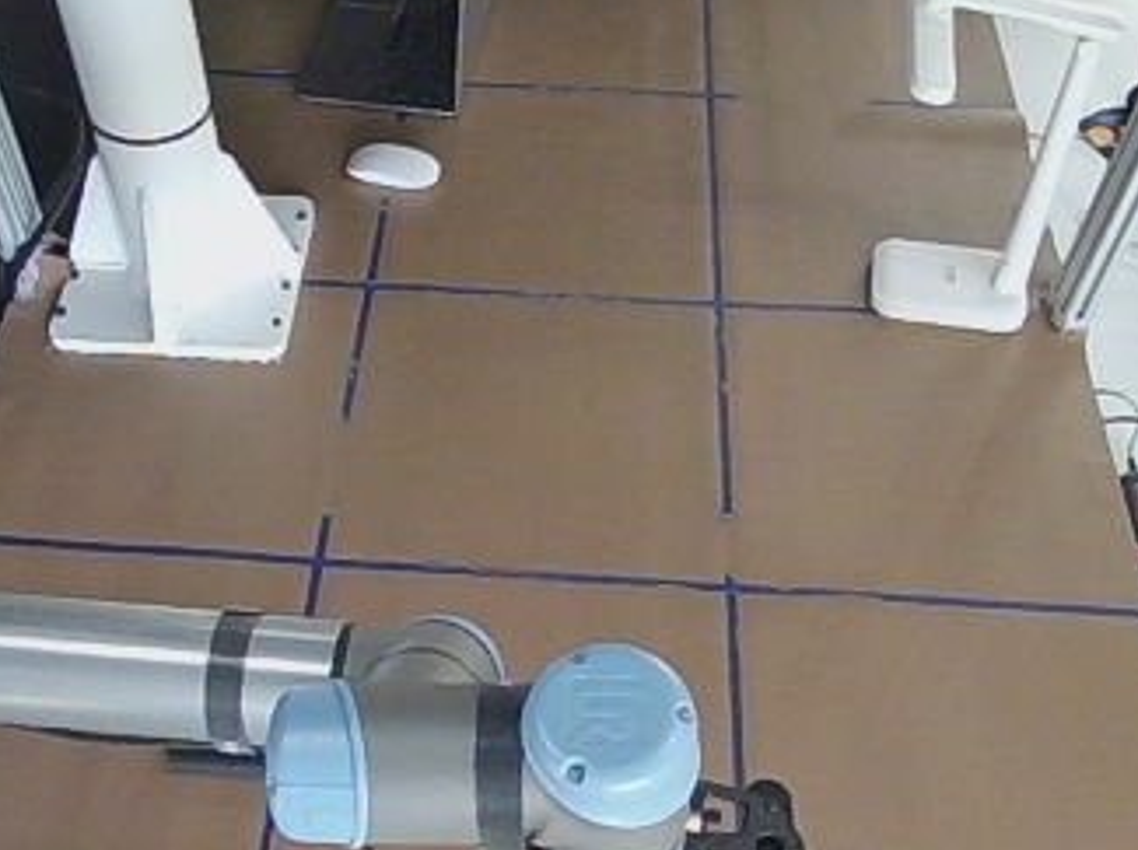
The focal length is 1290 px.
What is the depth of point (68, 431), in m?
1.349
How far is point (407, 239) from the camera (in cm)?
152.6
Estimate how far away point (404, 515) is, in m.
1.288
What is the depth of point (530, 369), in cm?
140.5
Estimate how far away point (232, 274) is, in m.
1.421
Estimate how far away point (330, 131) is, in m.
1.643
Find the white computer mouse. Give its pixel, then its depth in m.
(390, 166), 1.574 m
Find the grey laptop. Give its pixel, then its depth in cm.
(393, 47), 173.8 cm
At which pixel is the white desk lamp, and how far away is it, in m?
(922, 281), 1.452 m
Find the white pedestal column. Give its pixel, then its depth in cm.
(176, 250), 138.1 cm
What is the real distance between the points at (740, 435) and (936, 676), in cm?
33.1
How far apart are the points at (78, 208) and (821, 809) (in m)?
0.997
